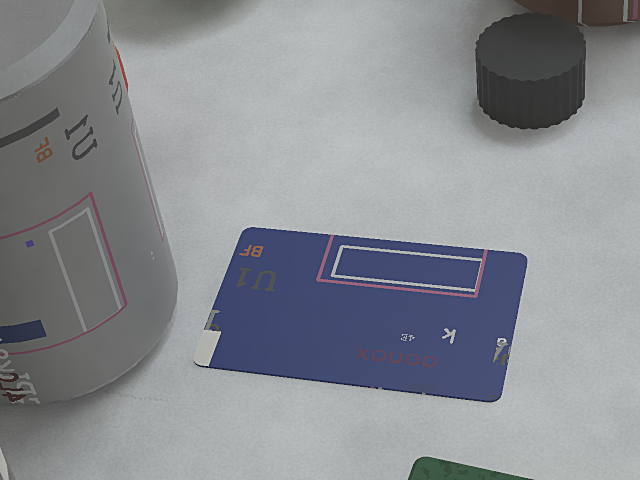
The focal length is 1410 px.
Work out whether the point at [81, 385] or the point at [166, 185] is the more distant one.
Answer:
the point at [166, 185]
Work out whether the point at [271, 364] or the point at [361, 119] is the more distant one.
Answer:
the point at [361, 119]
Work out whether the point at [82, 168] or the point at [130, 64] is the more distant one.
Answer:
the point at [130, 64]
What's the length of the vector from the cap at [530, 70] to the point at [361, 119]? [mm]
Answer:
58 mm
